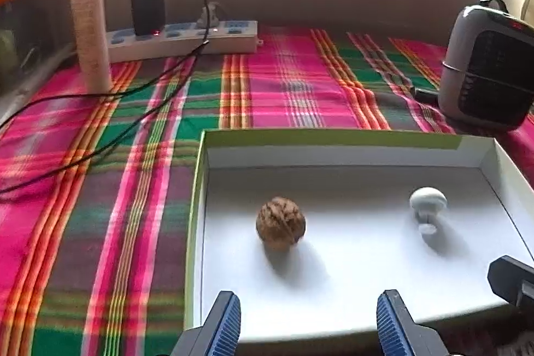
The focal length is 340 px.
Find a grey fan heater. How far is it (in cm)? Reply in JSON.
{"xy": [492, 76], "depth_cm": 28.5}
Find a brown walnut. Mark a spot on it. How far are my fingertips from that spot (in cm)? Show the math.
Where the fingertips would meet: at (307, 300), depth ≈ 13.1 cm
Brown walnut: at (281, 222), depth ≈ 18.4 cm
Forward = object depth − fingertip depth = 18.4 − 13.1 = 5.3 cm
Right of the fingertips ≈ -1.4 cm
Down from the fingertips ≈ -2.9 cm
Distance = √(forward² + right² + down²) = √(5.3² + (-1.4)² + (-2.9)²) = 6.2 cm
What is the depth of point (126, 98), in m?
0.301
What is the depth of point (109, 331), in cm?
15.0
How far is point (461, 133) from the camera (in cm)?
32.0
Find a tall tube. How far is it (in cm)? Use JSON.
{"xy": [90, 30], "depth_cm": 25.2}
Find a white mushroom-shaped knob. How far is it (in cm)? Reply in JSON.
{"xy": [427, 203], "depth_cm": 21.4}
